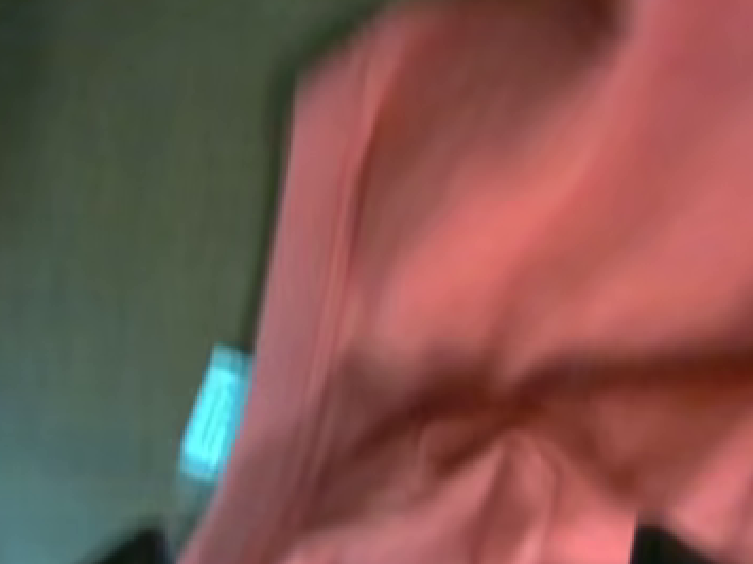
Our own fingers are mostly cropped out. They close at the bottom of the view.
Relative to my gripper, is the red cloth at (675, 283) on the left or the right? Right.
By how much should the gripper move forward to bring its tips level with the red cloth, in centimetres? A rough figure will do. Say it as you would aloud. Thirteen centimetres.
